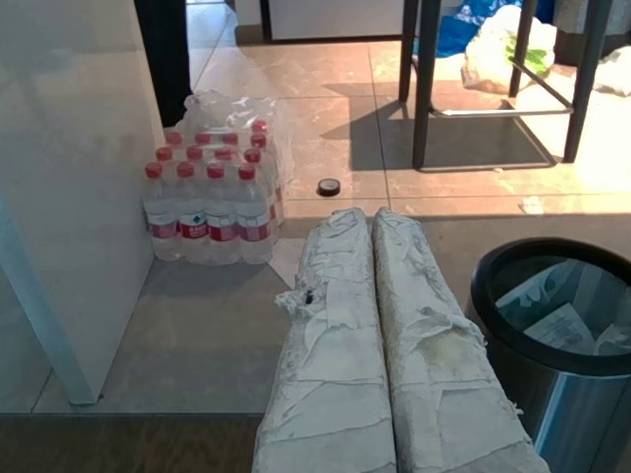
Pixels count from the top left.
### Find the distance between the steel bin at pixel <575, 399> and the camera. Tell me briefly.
The camera is 552 millimetres from the steel bin at pixel <575, 399>.

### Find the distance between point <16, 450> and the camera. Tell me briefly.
The camera is 864 millimetres from point <16, 450>.

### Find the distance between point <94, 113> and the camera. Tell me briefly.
The camera is 974 millimetres from point <94, 113>.

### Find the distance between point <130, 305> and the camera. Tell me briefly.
The camera is 1097 millimetres from point <130, 305>.

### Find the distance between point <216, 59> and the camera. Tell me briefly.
The camera is 2247 millimetres from point <216, 59>.

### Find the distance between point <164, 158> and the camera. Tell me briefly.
The camera is 1170 millimetres from point <164, 158>.

